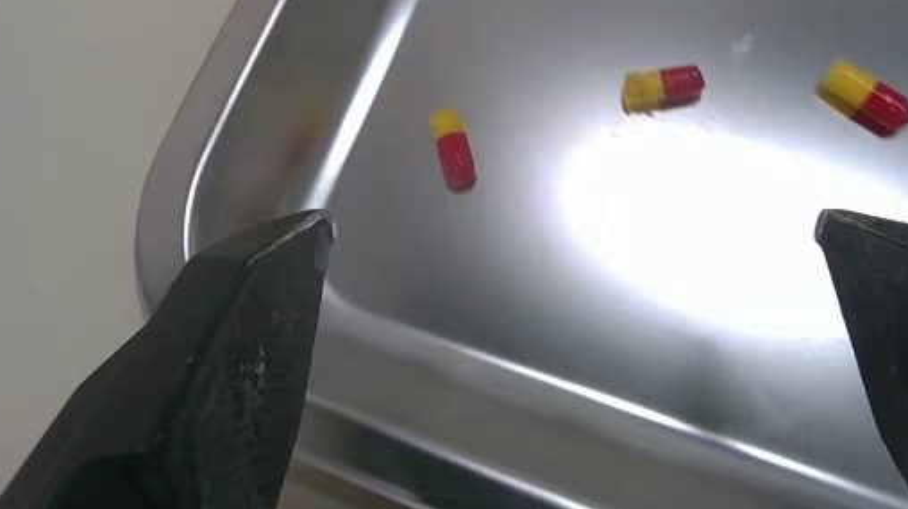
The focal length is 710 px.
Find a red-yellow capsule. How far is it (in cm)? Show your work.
Position in the image: (453, 149)
Edge pixels: (443, 111), (465, 192)
Span in pixels = √((465 − 443)² + (192 − 111)²) = 84 px
Physical span ≈ 2.0 cm
Distance = focal length × physical span / span in pixels = 710 × 2.0 / 84 = 16.9 cm
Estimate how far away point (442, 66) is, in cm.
17.5
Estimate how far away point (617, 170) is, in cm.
16.1
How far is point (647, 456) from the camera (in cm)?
13.1
